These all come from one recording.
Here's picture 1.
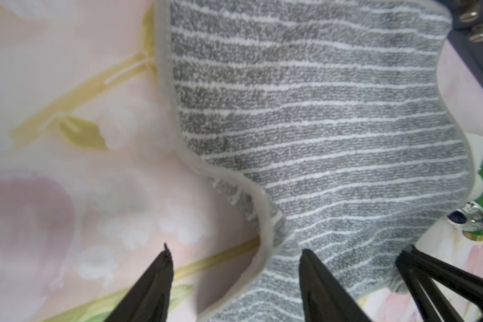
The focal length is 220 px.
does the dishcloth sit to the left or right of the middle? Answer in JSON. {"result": "right"}
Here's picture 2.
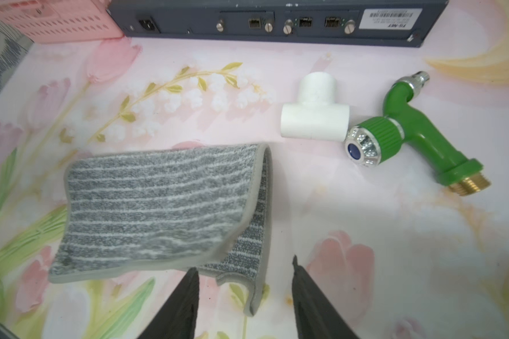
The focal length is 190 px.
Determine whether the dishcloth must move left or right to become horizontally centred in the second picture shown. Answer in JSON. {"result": "right"}
